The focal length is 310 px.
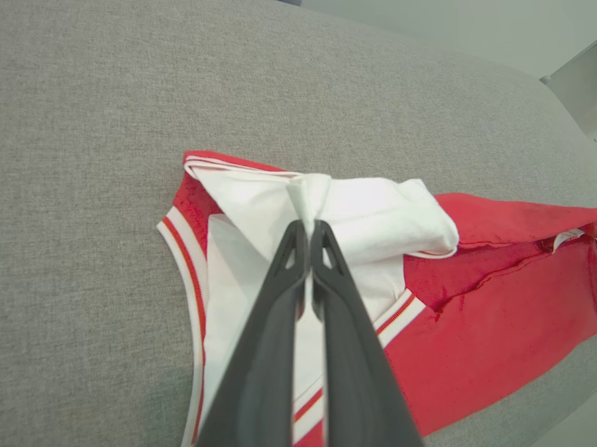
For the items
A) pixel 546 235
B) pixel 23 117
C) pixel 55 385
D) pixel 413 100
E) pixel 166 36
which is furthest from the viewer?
pixel 413 100

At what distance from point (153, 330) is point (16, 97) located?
16.2 centimetres

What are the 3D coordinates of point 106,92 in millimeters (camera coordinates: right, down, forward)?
(-126, -87, 195)

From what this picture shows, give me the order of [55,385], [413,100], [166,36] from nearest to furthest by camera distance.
[55,385] → [166,36] → [413,100]

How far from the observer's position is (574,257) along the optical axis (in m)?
0.313

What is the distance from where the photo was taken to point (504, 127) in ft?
1.257

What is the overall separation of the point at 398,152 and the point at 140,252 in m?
0.226

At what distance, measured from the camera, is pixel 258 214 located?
0.496ft

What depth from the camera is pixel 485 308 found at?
240 millimetres

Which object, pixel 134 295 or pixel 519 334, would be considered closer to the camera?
pixel 134 295

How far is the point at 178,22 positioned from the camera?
0.246 meters

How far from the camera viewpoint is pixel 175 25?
0.244m

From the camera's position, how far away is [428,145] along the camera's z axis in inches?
11.78

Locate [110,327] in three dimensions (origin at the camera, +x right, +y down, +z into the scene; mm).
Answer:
(-94, 52, 152)

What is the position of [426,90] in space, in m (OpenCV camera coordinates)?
(0.149, -0.154, 0.345)

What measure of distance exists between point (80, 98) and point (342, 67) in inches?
9.07

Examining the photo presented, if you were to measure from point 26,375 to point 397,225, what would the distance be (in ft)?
0.626

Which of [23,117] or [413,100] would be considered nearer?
[23,117]

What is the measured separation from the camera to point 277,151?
227mm

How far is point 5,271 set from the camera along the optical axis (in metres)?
0.143

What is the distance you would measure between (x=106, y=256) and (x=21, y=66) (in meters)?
0.140

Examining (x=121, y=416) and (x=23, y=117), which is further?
(x=23, y=117)

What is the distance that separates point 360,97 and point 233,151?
5.85 inches
